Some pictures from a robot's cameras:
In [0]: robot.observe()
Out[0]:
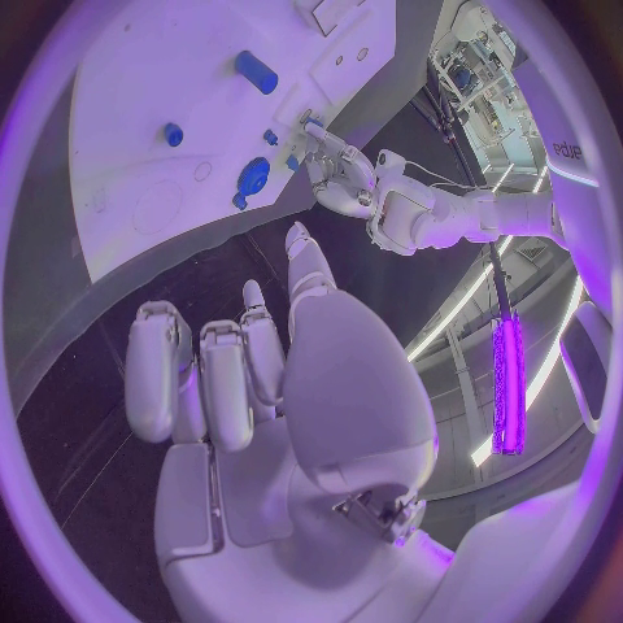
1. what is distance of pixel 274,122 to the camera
About 185 mm
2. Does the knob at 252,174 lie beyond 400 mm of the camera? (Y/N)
N
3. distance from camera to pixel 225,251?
About 763 mm
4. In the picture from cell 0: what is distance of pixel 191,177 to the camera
About 153 mm
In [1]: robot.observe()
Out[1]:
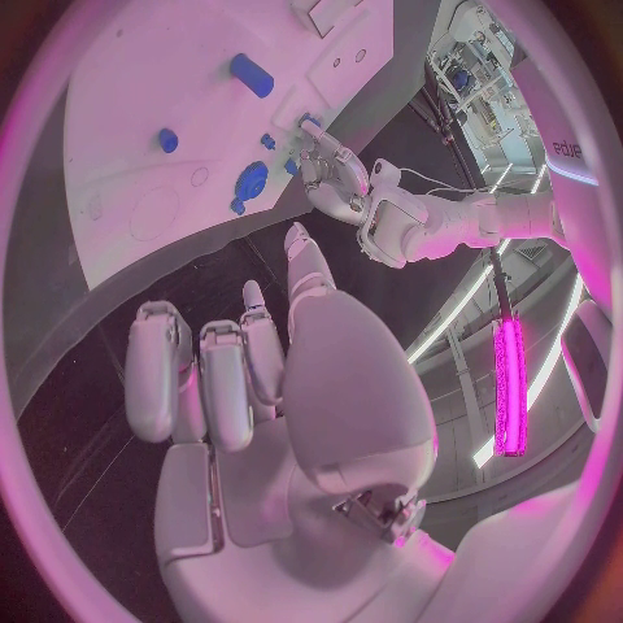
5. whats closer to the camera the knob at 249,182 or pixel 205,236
The knob at 249,182
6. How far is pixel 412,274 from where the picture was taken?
About 1094 mm
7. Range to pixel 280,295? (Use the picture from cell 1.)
About 967 mm
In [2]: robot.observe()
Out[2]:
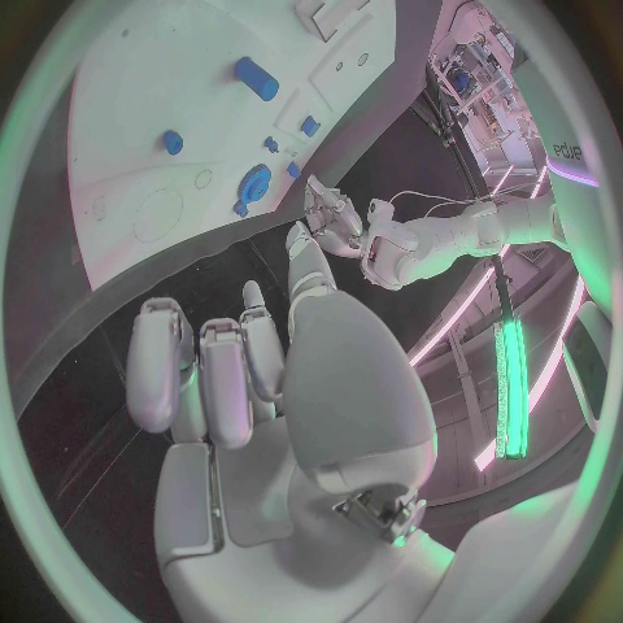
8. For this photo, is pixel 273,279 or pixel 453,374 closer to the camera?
Pixel 273,279
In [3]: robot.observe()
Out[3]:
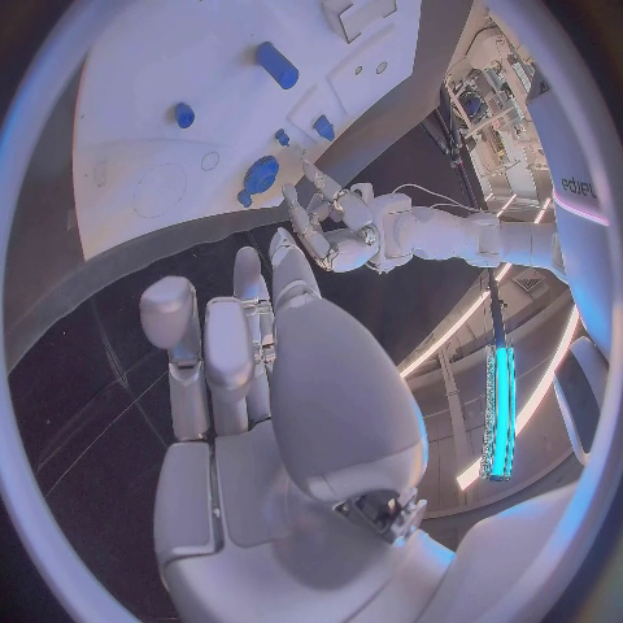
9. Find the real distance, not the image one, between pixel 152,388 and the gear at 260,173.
About 695 mm
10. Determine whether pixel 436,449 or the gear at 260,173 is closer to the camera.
The gear at 260,173
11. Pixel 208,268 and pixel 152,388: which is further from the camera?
Pixel 208,268
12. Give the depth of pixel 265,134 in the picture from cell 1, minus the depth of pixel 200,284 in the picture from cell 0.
-491 mm
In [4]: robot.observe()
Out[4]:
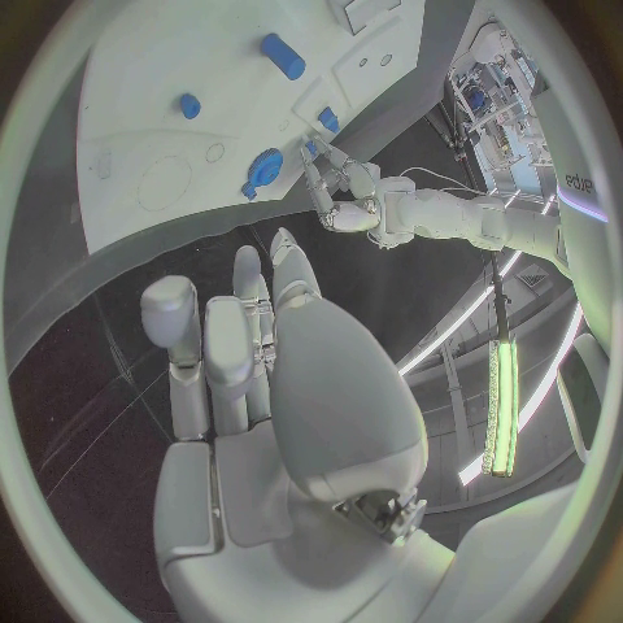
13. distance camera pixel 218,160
About 165 mm
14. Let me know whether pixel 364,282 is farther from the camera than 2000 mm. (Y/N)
N
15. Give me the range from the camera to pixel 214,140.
About 137 mm
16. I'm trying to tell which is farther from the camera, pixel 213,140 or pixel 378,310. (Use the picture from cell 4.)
Pixel 378,310
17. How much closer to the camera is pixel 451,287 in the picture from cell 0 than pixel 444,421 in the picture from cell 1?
924 mm
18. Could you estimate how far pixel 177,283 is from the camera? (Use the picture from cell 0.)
About 610 mm
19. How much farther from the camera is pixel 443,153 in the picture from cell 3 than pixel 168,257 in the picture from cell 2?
316 mm
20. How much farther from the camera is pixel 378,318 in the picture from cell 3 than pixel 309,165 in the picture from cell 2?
835 mm
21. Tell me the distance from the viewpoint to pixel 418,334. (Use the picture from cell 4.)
About 1188 mm
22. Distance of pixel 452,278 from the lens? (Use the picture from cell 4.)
About 1043 mm
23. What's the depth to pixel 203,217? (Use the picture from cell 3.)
About 232 mm
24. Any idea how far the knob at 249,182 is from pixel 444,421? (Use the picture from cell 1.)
About 3230 mm
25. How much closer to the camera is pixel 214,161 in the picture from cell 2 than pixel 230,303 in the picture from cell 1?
621 mm
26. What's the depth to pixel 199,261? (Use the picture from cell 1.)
About 672 mm
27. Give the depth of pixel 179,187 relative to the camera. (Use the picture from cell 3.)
About 149 mm
